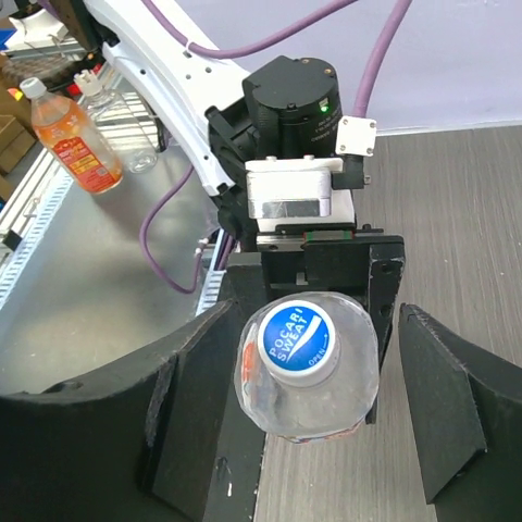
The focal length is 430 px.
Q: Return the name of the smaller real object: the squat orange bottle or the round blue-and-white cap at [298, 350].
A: round blue-and-white cap
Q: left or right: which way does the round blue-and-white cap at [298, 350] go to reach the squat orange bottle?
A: left
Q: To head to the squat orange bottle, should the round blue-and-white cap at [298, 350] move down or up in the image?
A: up
